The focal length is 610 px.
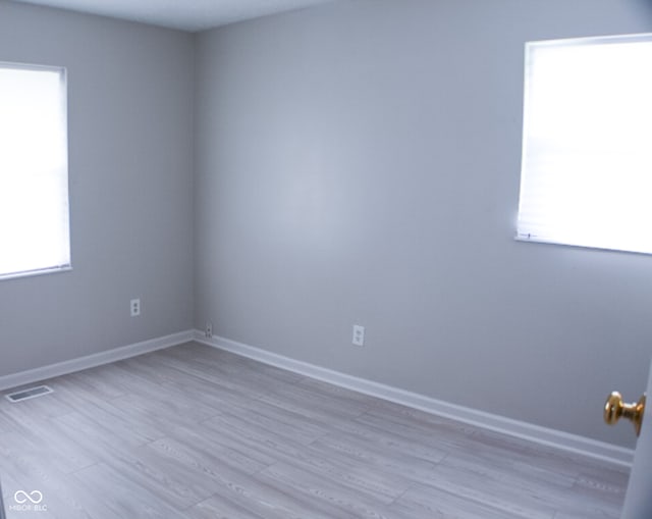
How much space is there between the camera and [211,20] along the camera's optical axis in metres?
4.27

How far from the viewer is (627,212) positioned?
9.62ft

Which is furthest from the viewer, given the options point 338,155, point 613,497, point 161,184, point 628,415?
point 161,184

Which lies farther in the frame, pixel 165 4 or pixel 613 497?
pixel 165 4

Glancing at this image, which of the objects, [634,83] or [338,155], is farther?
[338,155]

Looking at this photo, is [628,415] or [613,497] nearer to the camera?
[628,415]

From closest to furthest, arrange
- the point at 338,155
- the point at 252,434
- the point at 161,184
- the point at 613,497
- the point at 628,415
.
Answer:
1. the point at 628,415
2. the point at 613,497
3. the point at 252,434
4. the point at 338,155
5. the point at 161,184

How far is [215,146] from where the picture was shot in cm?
466

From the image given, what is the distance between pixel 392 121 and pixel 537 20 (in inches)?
37.7

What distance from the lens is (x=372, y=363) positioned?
389 cm

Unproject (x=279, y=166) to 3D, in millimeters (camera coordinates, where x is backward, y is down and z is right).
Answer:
(-4250, -649, -325)

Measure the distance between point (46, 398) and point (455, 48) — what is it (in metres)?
3.18

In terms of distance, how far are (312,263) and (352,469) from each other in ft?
5.14

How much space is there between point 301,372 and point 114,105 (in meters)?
2.28

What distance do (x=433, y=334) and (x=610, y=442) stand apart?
3.53ft

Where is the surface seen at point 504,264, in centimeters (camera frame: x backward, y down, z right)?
(-330, 3, 97)

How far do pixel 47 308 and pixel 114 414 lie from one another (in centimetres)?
100

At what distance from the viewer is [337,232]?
3.98 m

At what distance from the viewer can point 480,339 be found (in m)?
3.43

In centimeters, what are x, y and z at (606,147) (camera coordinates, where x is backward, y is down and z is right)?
(-296, -55, 137)

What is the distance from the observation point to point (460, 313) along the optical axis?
11.4 feet

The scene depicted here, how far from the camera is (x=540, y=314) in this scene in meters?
3.21

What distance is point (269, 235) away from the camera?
172 inches
